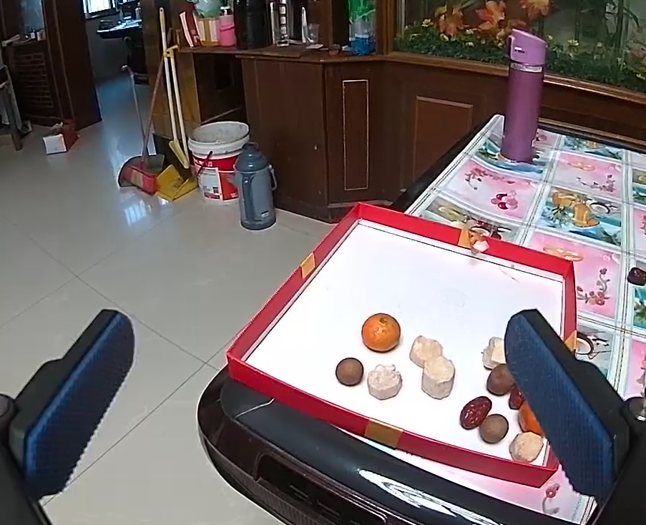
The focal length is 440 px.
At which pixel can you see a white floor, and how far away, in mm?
(437, 284), 440 mm

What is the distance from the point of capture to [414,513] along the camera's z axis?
0.26 meters

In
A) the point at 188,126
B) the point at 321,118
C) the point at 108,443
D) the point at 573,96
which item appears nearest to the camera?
the point at 108,443

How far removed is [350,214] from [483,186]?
0.26 meters

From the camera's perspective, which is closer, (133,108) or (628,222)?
(628,222)

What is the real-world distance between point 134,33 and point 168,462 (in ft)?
12.99

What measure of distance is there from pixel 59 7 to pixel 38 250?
2209 millimetres

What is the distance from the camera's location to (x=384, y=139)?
5.698 feet

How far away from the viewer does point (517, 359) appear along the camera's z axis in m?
0.10

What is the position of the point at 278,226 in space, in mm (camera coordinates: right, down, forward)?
(-194, -157, 1918)

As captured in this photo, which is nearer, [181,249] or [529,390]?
[529,390]

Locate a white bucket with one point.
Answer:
(220, 162)

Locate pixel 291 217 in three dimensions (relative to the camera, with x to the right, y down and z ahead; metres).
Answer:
(-0.142, -0.204, 1.977)

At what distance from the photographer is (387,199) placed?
191.8 cm

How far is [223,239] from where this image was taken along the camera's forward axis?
72.31 inches

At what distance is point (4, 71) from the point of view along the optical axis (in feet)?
8.35

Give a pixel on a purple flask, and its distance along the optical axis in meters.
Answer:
[521, 97], 0.634 meters

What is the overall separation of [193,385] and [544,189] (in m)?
1.07

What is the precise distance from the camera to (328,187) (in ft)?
6.00

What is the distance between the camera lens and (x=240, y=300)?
1.53 meters
